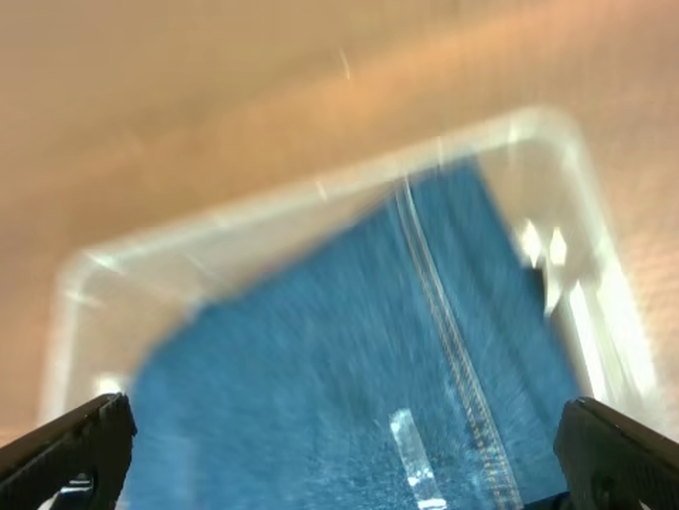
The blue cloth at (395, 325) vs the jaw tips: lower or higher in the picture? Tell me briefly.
The blue cloth at (395, 325) is higher in the picture.
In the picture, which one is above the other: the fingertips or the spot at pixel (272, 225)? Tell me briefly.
The spot at pixel (272, 225) appears above the fingertips in the picture.
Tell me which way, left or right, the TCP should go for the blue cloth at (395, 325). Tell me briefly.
Right, I think.
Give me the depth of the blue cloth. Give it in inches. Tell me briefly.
Estimated at 10.3 inches.
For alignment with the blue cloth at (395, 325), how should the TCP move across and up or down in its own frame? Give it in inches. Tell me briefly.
It's 1.1 inches right and 2.9 inches down.
